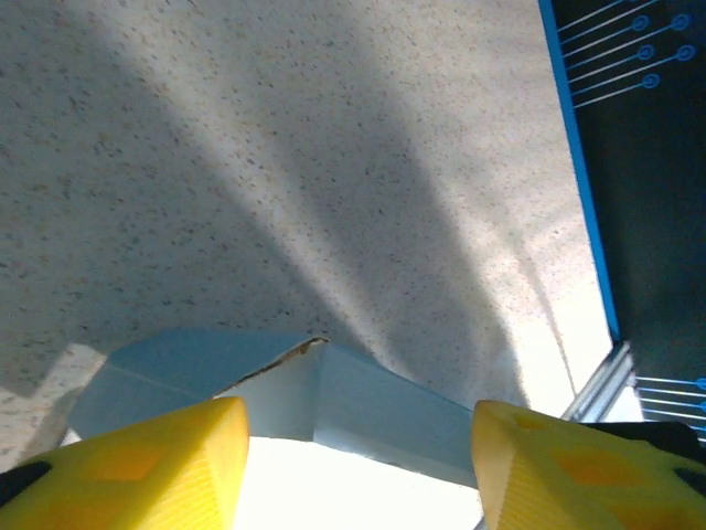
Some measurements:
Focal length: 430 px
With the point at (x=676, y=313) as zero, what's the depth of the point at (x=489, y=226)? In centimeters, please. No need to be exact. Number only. -17
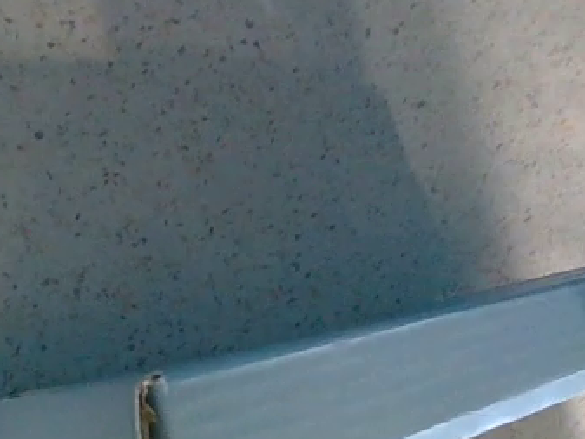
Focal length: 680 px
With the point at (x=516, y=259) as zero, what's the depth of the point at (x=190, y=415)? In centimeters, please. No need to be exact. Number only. -29
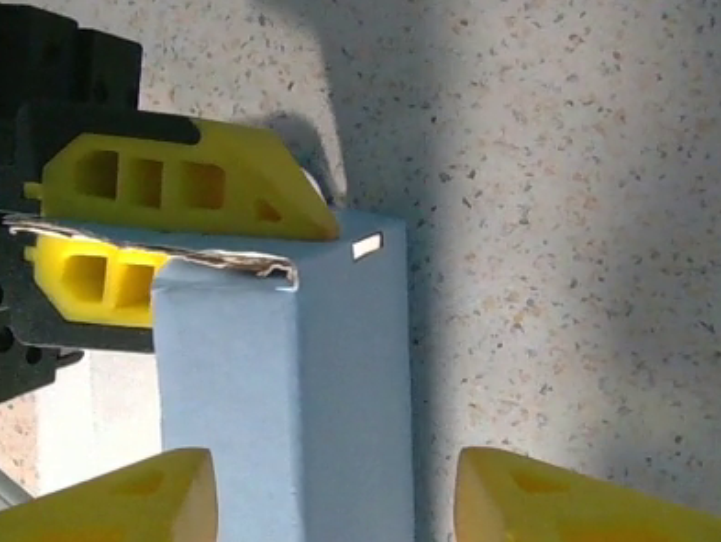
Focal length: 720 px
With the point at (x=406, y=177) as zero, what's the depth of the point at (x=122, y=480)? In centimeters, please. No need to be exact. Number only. -18
